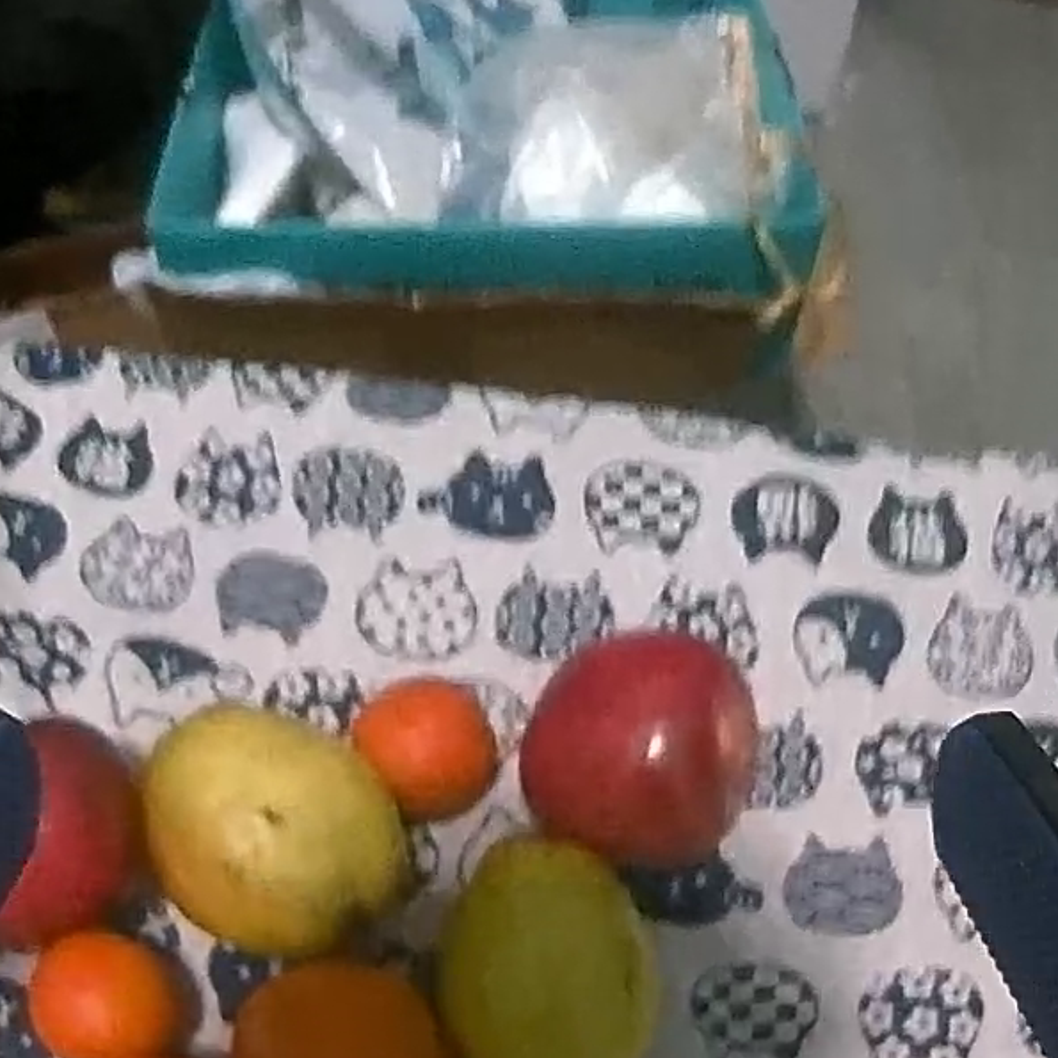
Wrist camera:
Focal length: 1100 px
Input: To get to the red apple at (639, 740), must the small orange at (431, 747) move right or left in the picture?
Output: Right.
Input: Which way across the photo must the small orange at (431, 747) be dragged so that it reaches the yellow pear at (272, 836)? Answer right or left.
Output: Left.
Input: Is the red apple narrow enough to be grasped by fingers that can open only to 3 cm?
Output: No.
